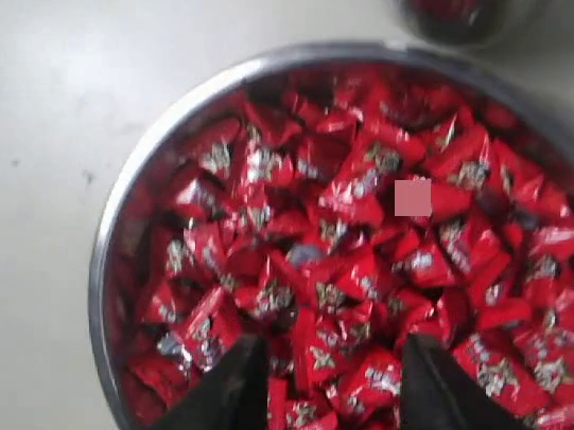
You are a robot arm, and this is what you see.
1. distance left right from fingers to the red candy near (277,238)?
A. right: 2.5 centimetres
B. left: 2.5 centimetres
B. left: 2.5 centimetres
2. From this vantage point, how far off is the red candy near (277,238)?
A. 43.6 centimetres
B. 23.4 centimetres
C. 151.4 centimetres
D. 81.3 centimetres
B. 23.4 centimetres
